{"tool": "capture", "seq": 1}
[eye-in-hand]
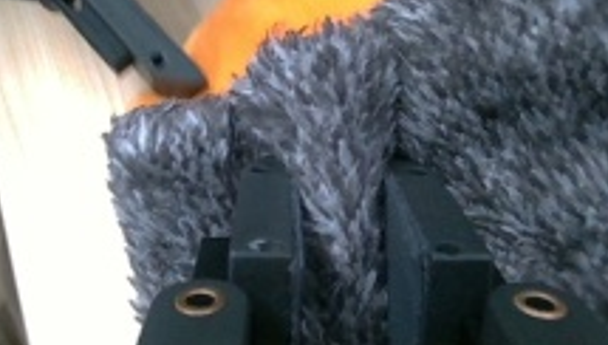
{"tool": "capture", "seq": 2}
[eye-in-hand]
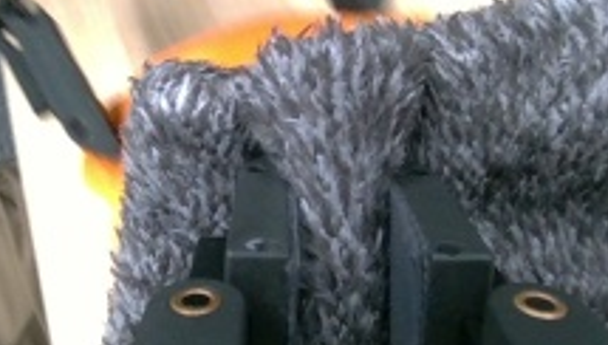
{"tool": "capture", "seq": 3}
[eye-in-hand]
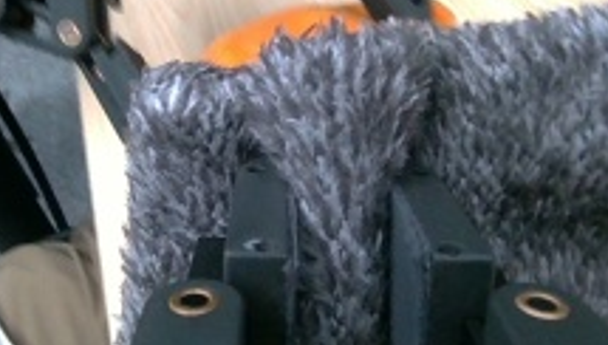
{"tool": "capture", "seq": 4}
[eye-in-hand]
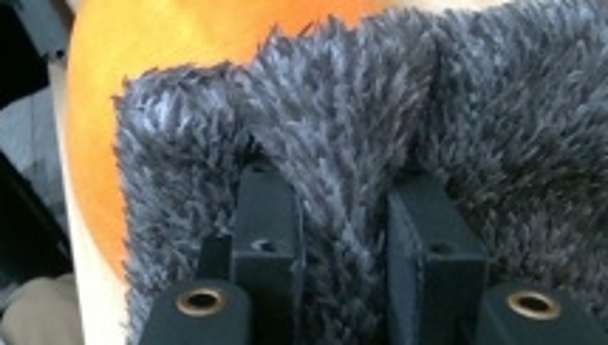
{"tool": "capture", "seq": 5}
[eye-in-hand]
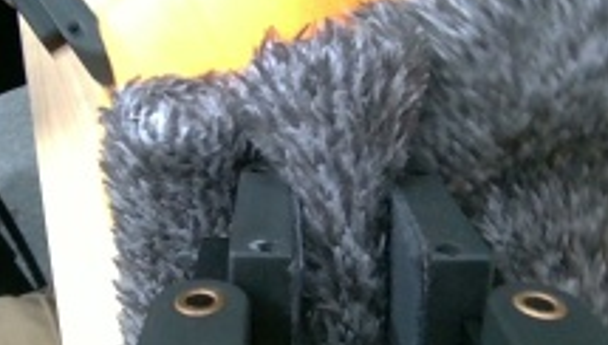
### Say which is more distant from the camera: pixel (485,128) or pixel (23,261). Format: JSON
{"estimate": "pixel (23,261)"}

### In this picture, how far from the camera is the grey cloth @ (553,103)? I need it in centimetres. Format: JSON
{"estimate_cm": 9.1}

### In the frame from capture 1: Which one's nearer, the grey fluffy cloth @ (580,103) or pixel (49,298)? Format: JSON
{"estimate": "grey fluffy cloth @ (580,103)"}

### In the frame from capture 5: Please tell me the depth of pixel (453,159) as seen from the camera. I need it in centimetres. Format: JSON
{"estimate_cm": 9.4}

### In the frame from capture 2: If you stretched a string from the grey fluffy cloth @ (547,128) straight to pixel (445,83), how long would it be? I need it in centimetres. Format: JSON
{"estimate_cm": 1.5}

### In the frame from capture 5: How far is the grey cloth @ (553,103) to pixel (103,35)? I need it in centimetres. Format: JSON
{"estimate_cm": 9.9}

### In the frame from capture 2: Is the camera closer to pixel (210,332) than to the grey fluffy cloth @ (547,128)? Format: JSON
{"estimate": true}

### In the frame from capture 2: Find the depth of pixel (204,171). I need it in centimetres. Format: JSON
{"estimate_cm": 8.7}

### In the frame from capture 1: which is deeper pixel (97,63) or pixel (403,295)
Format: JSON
{"estimate": "pixel (97,63)"}

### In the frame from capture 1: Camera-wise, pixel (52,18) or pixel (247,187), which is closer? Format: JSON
{"estimate": "pixel (247,187)"}

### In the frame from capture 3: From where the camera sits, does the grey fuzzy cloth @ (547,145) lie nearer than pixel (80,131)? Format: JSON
{"estimate": true}

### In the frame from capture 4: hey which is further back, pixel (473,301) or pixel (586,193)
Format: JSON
{"estimate": "pixel (586,193)"}

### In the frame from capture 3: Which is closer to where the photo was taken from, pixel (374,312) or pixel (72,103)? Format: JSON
{"estimate": "pixel (374,312)"}

